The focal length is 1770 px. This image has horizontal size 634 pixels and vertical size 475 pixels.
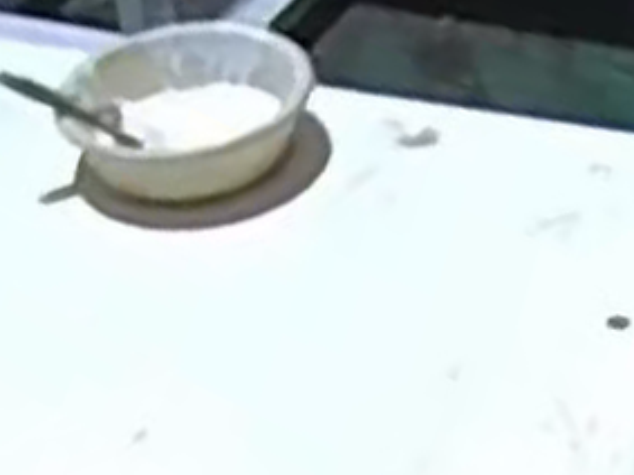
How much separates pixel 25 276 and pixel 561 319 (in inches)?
15.32

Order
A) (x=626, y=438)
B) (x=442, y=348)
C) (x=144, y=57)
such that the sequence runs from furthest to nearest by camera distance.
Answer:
(x=144, y=57)
(x=442, y=348)
(x=626, y=438)

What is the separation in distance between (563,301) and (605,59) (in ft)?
5.499

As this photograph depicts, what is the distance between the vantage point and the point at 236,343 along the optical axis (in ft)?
3.970

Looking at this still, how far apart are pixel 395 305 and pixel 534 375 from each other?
0.131 m

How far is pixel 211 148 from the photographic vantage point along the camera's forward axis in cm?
136.4

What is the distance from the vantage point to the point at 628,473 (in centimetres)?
104.6

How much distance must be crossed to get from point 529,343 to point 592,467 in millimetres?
134

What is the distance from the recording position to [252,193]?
1358 millimetres

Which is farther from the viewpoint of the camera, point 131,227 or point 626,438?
point 131,227

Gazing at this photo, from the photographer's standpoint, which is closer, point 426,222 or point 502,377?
point 502,377

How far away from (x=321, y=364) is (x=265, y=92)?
0.274 metres

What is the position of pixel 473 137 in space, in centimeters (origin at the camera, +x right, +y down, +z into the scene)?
(12.1, -7.7, 137.9)

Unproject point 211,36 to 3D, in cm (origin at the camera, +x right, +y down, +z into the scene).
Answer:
(-8.9, -16.9, 150.0)

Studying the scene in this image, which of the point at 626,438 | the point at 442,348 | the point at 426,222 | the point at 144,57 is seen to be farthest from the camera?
the point at 144,57

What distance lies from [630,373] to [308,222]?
0.988ft

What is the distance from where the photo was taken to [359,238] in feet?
4.268

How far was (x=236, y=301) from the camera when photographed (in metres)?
1.252

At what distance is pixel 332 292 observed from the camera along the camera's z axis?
125.0cm

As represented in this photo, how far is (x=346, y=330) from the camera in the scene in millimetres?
1216

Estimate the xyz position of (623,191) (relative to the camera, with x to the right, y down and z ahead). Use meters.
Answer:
(0.222, -0.033, 1.291)

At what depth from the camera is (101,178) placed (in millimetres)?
1374

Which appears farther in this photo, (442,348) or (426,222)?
(426,222)
